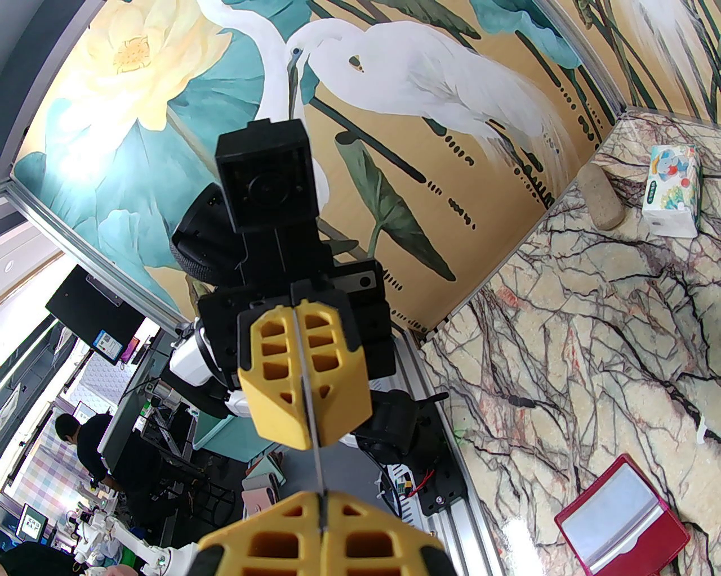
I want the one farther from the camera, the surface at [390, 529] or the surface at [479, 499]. The surface at [479, 499] is deeper.
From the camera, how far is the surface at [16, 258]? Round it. It's 272 cm away.
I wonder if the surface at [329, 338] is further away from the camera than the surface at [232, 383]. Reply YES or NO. NO.
